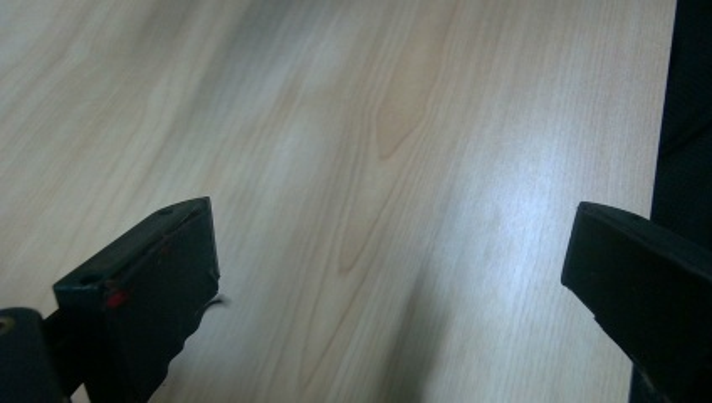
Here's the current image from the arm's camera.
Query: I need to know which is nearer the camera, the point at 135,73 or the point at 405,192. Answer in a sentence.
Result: When the point at 135,73 and the point at 405,192 are compared by distance to the camera, the closer is the point at 405,192.
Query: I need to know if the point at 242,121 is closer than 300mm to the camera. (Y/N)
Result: Y
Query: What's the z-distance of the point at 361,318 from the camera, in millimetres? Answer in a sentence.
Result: Relative to the camera, the point at 361,318 sits at a depth of 158mm.
